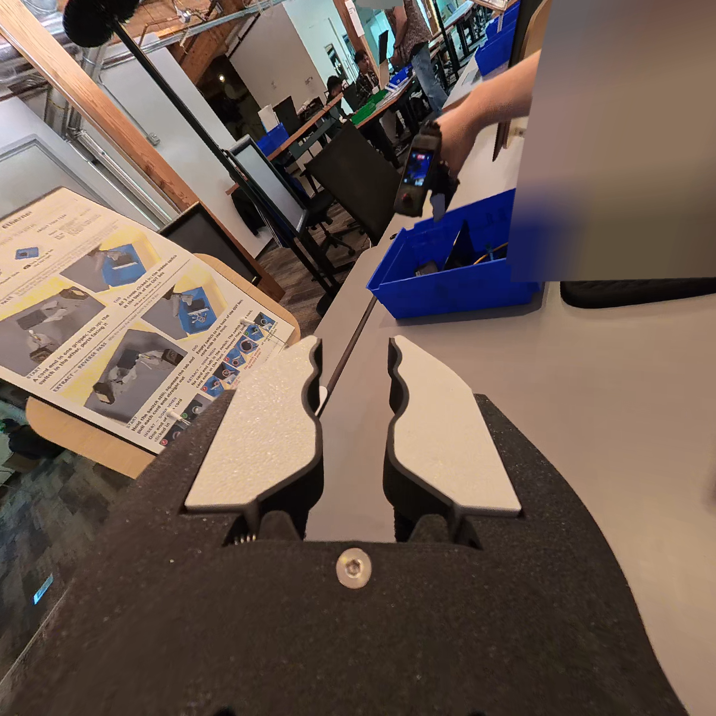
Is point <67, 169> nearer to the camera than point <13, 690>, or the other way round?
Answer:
point <13, 690>
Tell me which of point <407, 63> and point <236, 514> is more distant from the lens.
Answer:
point <407, 63>
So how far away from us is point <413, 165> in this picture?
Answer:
approximately 46 cm
